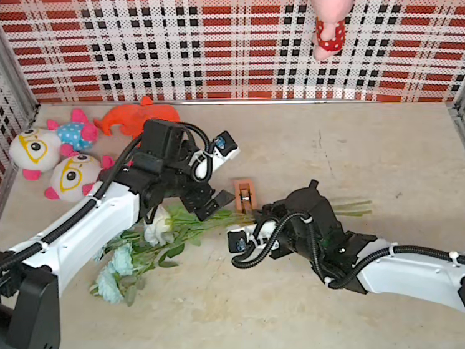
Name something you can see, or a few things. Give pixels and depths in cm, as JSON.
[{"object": "white fish plush blue fins", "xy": [33, 150], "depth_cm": 104.6}]
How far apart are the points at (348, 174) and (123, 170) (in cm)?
62.3
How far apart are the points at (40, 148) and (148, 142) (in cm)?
47.7
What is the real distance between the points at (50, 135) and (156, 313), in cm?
49.6
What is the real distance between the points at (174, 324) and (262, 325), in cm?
16.8
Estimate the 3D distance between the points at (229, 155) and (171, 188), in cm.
11.6
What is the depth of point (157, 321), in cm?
87.9
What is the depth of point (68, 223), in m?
0.524
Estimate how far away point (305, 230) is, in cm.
69.8
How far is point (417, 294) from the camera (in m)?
0.571
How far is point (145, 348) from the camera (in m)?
0.841
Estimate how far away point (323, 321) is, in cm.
86.8
